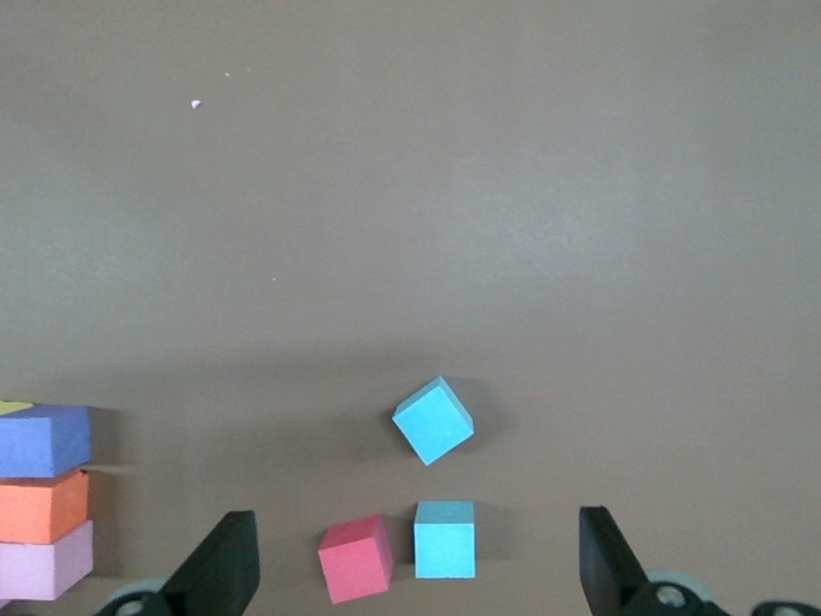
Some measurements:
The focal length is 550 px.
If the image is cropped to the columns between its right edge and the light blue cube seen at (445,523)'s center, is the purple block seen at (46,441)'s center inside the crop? no
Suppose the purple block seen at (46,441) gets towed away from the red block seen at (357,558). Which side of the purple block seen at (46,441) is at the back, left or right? right
